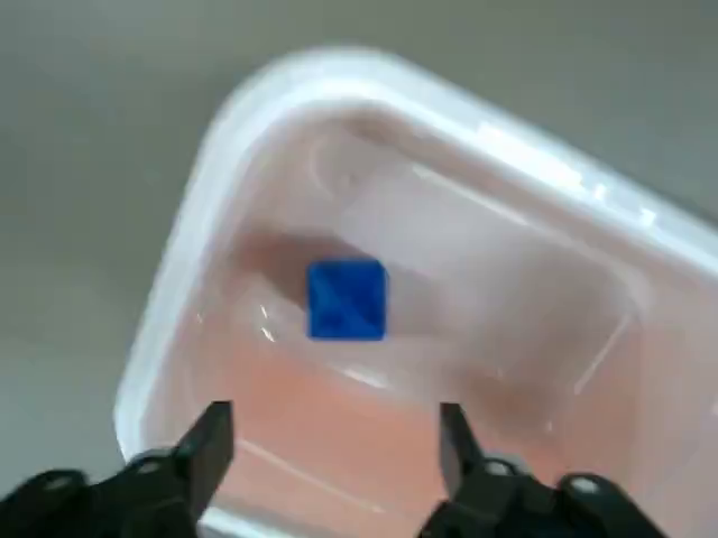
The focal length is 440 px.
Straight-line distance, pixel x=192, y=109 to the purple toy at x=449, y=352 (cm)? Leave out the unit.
purple toy not found
distance from pixel x=550, y=453 to pixel x=383, y=313 (cm)? Leave out the unit.
20.8
Looking at this photo, what's the depth of pixel x=267, y=376 (cm)? Leave out the unit.
31.8
Find a blue toy. Give the pixel, then the depth in cm.
x=347, y=299, 30.8 centimetres
